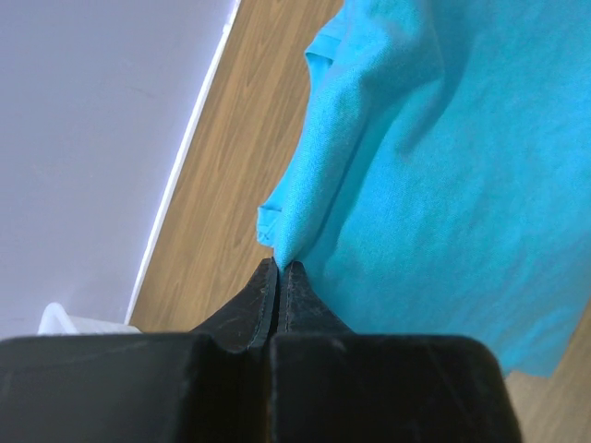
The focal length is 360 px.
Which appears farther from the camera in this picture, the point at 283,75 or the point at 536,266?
the point at 283,75

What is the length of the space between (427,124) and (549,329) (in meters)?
0.12

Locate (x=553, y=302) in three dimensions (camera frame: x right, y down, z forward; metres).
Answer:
(0.116, 0.034, 0.162)

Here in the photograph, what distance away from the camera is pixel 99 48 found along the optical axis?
0.36 meters

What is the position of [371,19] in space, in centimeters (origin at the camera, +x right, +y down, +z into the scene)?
(2.7, -7.7, 13.3)

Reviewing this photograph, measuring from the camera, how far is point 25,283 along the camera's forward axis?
41.0cm

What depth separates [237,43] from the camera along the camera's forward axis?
41.0 centimetres

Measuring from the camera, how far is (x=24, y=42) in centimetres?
31.7

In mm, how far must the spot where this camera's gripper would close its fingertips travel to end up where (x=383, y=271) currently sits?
45

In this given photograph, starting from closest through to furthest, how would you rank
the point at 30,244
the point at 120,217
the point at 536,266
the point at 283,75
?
the point at 536,266 → the point at 283,75 → the point at 30,244 → the point at 120,217

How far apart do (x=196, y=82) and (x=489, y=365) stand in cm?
47.7

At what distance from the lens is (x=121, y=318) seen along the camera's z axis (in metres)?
0.52

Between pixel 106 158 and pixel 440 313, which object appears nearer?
pixel 440 313

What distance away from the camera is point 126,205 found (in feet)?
1.49

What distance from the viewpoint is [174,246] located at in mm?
455

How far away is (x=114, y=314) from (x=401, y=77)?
515 mm

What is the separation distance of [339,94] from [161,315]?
1.373 ft

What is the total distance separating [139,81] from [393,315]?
1.247ft

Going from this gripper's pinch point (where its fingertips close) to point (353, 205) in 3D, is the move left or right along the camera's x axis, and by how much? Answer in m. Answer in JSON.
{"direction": "right", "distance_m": 0.029}

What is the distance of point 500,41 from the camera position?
0.497 ft

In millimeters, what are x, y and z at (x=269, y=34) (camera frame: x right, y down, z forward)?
(-31, -203, 380)

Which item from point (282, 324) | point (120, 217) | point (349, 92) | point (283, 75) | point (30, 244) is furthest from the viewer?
point (120, 217)

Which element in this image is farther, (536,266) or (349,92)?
(536,266)

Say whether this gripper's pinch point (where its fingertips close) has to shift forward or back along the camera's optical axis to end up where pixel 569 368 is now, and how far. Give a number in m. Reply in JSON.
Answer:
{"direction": "forward", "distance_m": 0.055}

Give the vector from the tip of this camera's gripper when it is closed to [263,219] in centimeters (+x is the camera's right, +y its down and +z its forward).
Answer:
(-2.8, -2.4, 20.8)

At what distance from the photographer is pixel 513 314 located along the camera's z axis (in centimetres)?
16.0

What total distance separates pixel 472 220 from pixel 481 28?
81 mm
